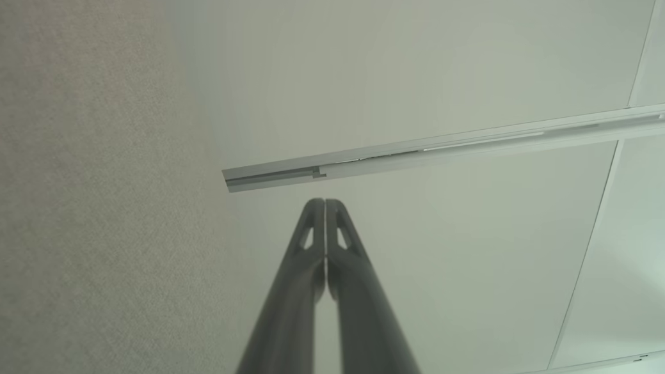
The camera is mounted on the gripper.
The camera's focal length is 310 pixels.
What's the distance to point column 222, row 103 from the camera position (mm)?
Somewhere near 523 mm.
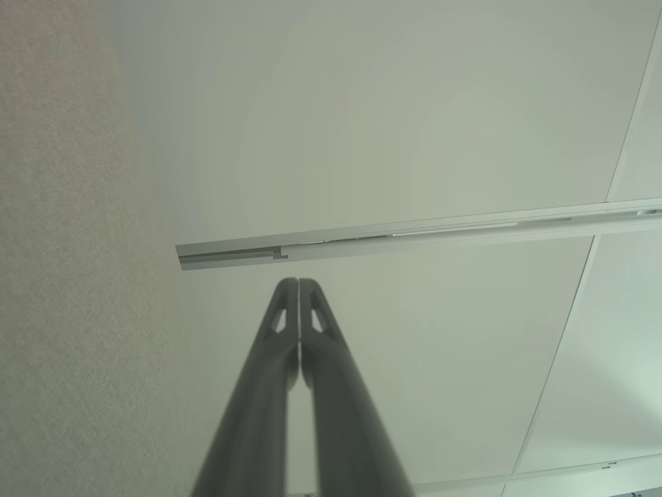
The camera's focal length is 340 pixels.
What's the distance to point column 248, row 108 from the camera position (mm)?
Somewhere near 521 mm.
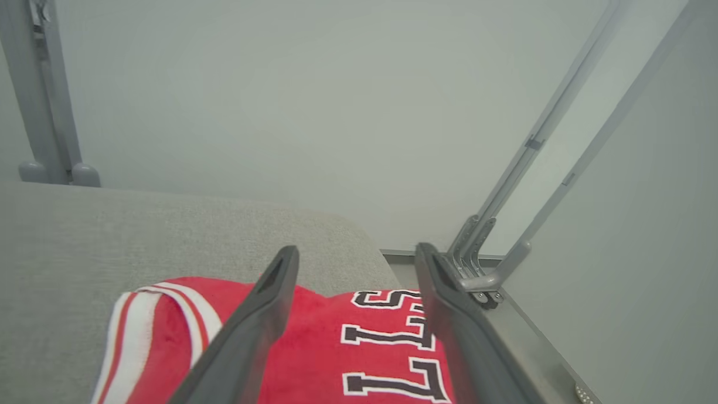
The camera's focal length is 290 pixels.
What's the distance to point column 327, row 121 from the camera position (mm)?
Somewhere near 597 mm.
